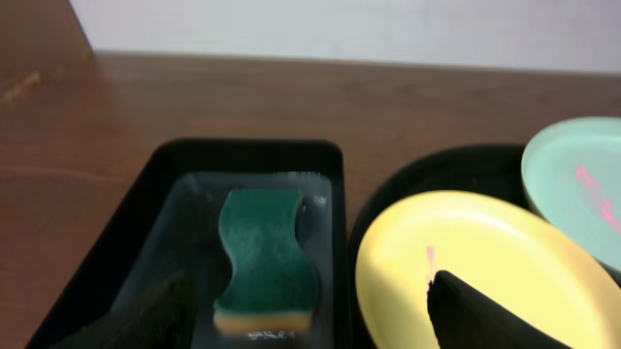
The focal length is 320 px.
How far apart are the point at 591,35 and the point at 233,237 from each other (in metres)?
0.63

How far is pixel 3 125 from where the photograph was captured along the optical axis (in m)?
0.43

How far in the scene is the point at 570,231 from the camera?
10.73 inches

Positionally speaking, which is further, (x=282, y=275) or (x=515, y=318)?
(x=282, y=275)

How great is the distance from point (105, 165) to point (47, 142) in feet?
0.36

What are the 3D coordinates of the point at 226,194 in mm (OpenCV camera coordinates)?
(-87, 20, 322)

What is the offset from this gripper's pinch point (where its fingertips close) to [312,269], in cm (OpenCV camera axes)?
(0.2, 3.5, 13.4)

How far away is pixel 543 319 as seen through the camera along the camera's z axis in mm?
222

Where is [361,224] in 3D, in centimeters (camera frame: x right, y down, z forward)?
(4.2, 4.2, 26.9)

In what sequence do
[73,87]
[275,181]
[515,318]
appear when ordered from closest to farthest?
1. [515,318]
2. [275,181]
3. [73,87]

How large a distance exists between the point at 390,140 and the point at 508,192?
140 millimetres

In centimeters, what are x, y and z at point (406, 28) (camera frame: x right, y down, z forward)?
(15.6, -24.2, 52.0)

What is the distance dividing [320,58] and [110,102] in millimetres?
351

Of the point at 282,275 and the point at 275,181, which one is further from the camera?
the point at 275,181

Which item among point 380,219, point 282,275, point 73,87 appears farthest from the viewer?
point 73,87

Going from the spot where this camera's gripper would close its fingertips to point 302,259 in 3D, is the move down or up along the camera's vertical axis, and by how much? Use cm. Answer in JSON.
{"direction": "down", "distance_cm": 2.9}

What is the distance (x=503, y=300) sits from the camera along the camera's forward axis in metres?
0.23

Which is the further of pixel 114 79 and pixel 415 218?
pixel 114 79

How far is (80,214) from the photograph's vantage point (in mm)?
308

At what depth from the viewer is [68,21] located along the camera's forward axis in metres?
0.58

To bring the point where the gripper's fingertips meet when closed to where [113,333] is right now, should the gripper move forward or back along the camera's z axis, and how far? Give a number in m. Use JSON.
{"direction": "back", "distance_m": 0.037}

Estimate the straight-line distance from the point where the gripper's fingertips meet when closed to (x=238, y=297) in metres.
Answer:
0.14

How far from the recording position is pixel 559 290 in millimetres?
237

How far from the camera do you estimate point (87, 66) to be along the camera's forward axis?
0.58m

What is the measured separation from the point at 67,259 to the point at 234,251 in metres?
0.15

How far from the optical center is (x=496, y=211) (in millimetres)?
275

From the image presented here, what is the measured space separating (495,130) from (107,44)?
2.311 ft
